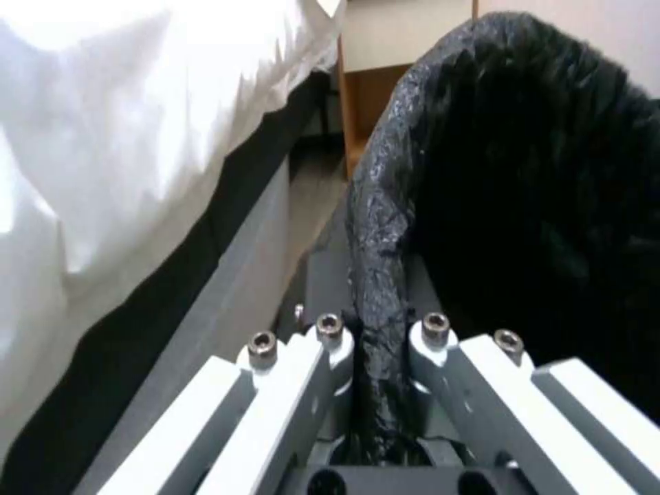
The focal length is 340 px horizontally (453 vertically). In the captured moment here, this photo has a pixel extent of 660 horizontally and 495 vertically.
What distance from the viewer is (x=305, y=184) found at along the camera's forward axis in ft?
3.898

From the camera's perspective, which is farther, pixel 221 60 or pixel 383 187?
pixel 221 60

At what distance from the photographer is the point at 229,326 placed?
475 mm

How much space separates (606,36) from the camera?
1.121 m

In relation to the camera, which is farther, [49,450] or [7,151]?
[49,450]

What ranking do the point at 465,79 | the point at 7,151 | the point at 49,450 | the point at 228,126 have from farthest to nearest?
the point at 228,126 → the point at 49,450 → the point at 7,151 → the point at 465,79

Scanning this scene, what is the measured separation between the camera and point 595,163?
16.5cm

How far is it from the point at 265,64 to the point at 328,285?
441 mm

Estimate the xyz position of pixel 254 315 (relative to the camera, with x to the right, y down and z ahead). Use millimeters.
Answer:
(-126, 88, 560)

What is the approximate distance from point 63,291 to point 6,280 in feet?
0.186

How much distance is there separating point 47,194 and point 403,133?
0.194m

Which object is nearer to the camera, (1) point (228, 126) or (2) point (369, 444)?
(2) point (369, 444)

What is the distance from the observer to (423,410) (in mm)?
93

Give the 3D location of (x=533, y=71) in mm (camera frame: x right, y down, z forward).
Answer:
(89, -58, 146)

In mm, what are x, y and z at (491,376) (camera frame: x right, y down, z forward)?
(35, 21, 73)

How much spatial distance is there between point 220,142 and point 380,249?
29.6 centimetres

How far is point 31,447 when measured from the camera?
23.3 centimetres

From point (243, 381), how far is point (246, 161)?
532 mm

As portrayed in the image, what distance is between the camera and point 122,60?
23.2 centimetres

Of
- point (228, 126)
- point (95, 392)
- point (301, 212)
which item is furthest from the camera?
point (301, 212)

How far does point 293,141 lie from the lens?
2.871 ft

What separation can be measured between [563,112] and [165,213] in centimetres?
28.3

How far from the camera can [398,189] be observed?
0.111 meters
